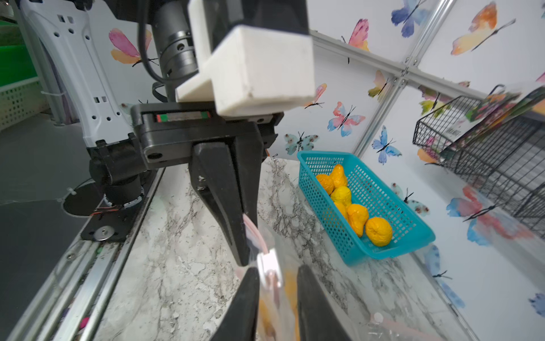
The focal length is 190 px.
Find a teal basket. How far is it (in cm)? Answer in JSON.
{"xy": [373, 194], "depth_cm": 61.6}
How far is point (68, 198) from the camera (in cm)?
39.5
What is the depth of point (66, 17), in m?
0.27
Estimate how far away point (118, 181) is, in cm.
36.1
